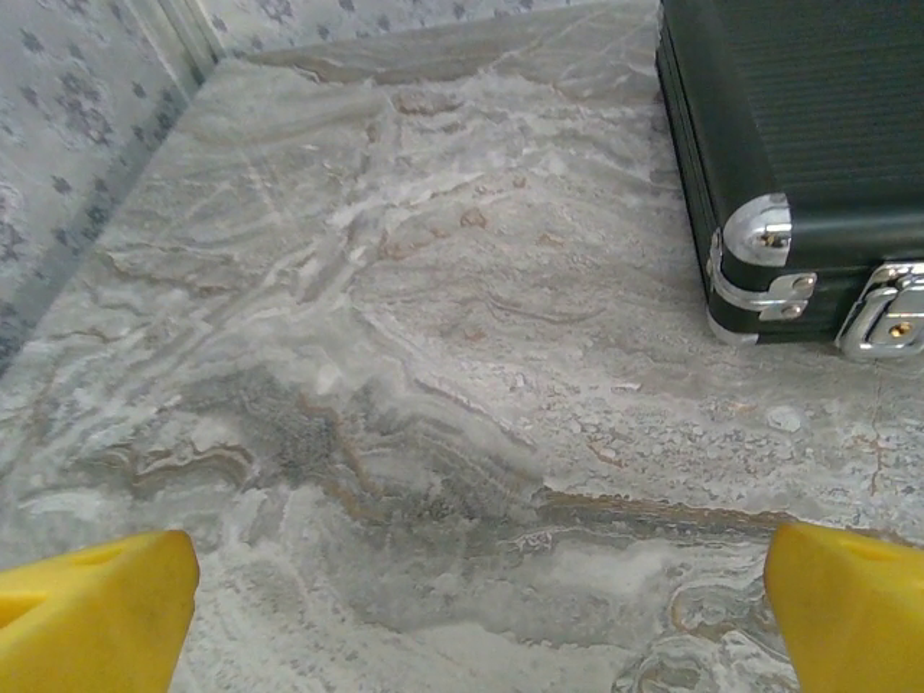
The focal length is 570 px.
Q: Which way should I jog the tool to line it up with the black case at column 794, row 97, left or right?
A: Right!
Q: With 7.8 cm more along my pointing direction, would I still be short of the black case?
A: yes
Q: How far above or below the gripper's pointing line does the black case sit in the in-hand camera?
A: Go 6.6 cm up.
